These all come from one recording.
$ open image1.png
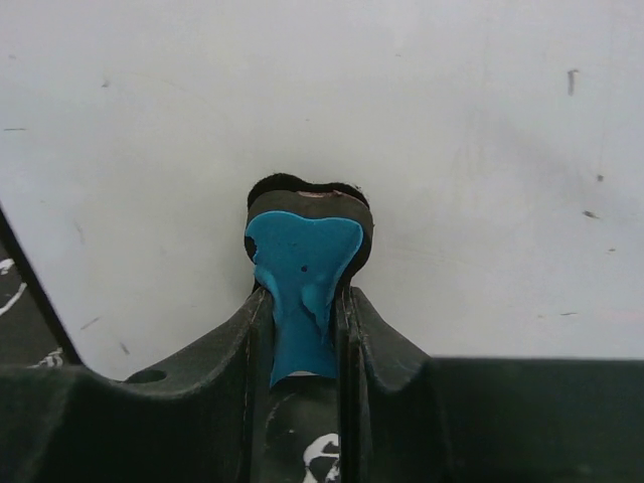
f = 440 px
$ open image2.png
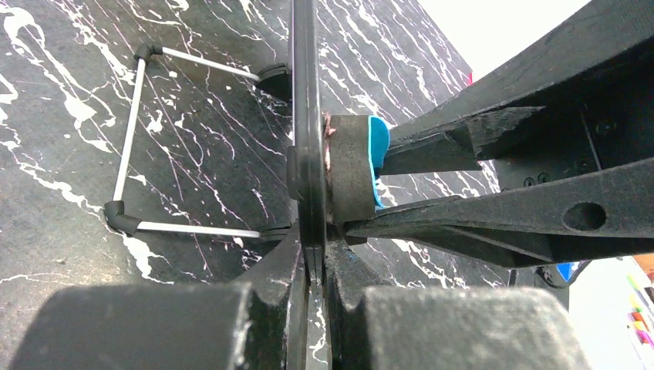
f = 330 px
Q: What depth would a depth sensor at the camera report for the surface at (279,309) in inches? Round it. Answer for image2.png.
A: approximately 2 in
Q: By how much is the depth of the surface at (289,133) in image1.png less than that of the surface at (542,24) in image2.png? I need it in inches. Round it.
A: 20 in
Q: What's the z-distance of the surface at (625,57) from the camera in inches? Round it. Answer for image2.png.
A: approximately 4 in
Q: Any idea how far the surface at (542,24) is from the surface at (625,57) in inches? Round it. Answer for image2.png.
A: approximately 28 in
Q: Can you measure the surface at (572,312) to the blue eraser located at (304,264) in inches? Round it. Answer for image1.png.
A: approximately 5 in
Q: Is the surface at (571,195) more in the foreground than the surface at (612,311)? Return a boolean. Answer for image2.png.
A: true
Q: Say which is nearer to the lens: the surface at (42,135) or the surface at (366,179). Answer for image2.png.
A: the surface at (366,179)
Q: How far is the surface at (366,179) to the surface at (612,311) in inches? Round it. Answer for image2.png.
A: approximately 31 in
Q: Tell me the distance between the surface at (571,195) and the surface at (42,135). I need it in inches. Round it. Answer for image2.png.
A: approximately 11 in
